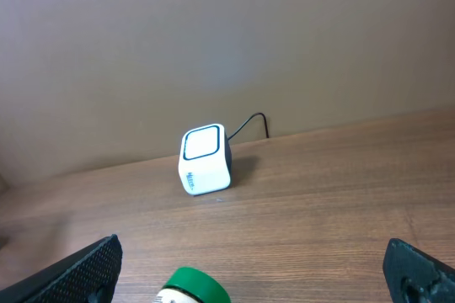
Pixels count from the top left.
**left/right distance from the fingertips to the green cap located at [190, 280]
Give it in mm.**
Looks like 56mm to the left.

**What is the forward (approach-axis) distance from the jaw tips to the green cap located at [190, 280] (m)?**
Roughly 0.101m.

